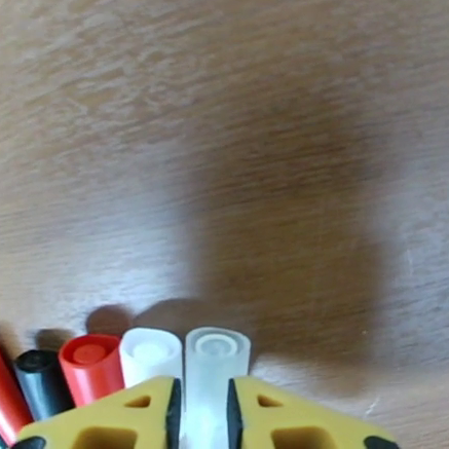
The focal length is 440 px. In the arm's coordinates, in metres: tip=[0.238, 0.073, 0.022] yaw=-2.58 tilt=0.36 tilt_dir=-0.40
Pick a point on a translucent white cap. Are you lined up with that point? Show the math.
Translucent white cap: at (216, 352)
Spot straight below the gripper: (230, 366)
Offset right in the picture ≈ -0.004 m
Offset up in the picture ≈ 0.003 m
Picture right, in the arm's axes = (cos(yaw), sin(yaw)) = (cos(-2.58), sin(-2.58)) = (-0.846, -0.533)
Picture up, in the arm's axes = (-sin(yaw), cos(yaw)) = (0.533, -0.846)
Move = offset right · picture right + offset up · picture up = -0.004 · (-0.846, -0.533) + 0.003 · (0.533, -0.846) = (0.005, 0.000) m
New position = tip + move = (0.238, 0.073) + (0.005, 0.000) = (0.243, 0.073) m
Distance to move = √(0.005² + 0.000²) = 0.005 m
Lined up (within 0.02 m)? 0.005 < 0.02, so yes
